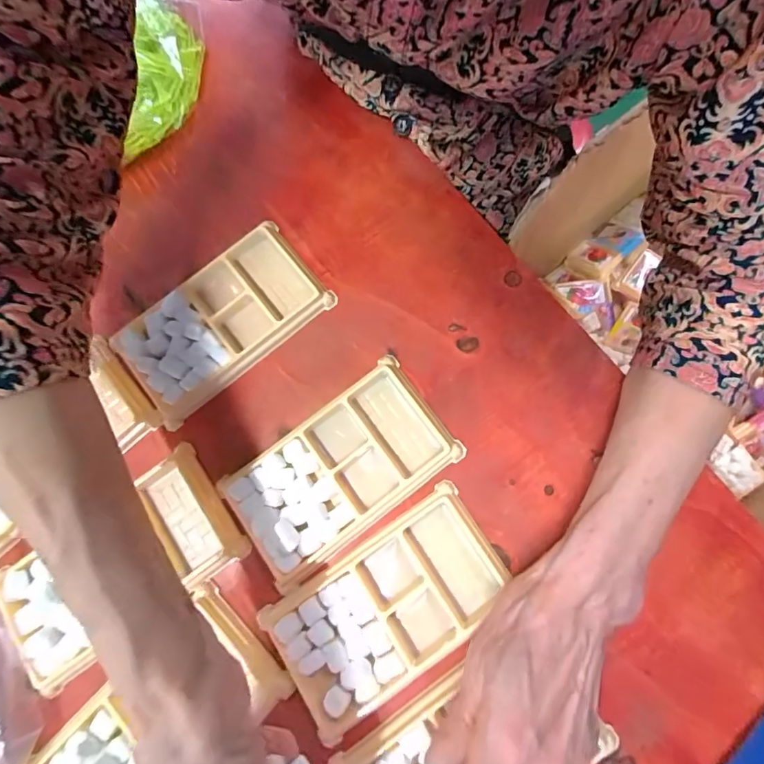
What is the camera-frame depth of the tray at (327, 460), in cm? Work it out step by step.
Opposite edges: (250, 540), (425, 405)
Real size across the view ~ 13.7 cm
Size in pixels = sqrt((425 - 250)**2 + (540 - 405)**2) = 221 px
Focal length ~ 450 px
Depth = focal length * real size / size in pixels = 450 * 13.7 / 221 = 27.9 cm
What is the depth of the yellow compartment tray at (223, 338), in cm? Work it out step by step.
Opposite edges: (128, 401), (304, 263)
Real size across the view ~ 15.1 cm
Size in pixels = sqrt((304 - 128)**2 + (401 - 263)**2) = 224 px
Depth = focal length * real size / size in pixels = 450 * 15.1 / 224 = 30.3 cm
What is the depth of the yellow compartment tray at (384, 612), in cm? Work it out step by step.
Opposite edges: (293, 681), (488, 542)
Real size across the view ~ 13.9 cm
Size in pixels = sqrt((488 - 293)**2 + (681 - 542)**2) = 239 px
Depth = focal length * real size / size in pixels = 450 * 13.9 / 239 = 26.2 cm
